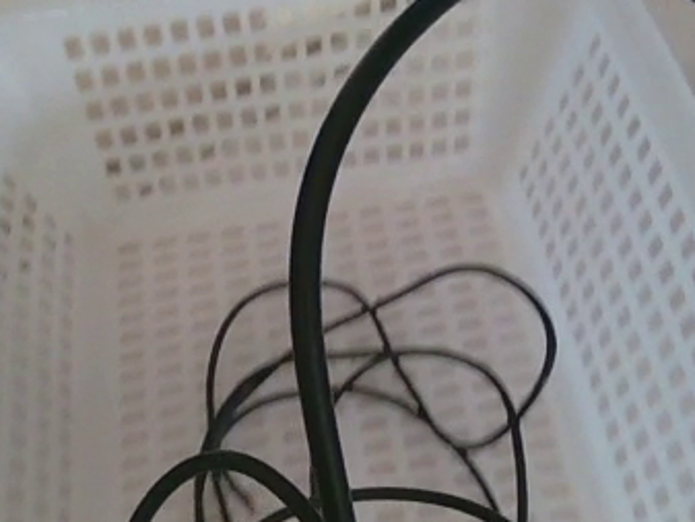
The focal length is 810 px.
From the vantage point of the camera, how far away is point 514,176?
1.196 feet

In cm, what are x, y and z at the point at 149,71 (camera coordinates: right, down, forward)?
(-8.3, -7.9, 34.8)

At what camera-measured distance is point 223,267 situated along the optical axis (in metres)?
0.361

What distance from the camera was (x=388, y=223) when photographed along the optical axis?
37.1 cm

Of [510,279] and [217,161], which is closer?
[510,279]

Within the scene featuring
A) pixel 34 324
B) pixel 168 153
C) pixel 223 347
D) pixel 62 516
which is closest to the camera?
pixel 62 516

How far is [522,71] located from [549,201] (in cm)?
5.7

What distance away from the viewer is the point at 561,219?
0.325m

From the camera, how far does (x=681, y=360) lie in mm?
249

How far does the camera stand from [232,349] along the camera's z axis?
0.338 meters

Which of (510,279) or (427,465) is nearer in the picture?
(427,465)

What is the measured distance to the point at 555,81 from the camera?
328 millimetres

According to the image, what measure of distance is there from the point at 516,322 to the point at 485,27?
4.91 inches

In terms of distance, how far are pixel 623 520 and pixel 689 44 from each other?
272 millimetres

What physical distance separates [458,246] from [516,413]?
0.275 feet

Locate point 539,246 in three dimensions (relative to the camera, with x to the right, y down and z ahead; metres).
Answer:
(0.080, -0.006, 0.342)

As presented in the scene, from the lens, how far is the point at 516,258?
35.3cm
